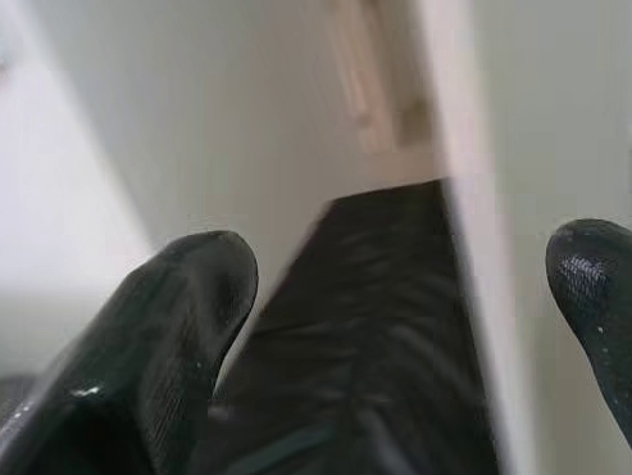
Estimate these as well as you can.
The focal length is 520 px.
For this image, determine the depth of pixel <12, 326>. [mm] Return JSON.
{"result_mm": 882}
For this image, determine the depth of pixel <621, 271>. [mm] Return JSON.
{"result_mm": 76}
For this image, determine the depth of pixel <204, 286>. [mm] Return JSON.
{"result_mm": 81}
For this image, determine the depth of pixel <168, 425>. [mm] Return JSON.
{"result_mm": 69}
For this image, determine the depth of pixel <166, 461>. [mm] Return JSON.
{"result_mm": 69}
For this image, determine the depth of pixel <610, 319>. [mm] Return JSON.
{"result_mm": 79}
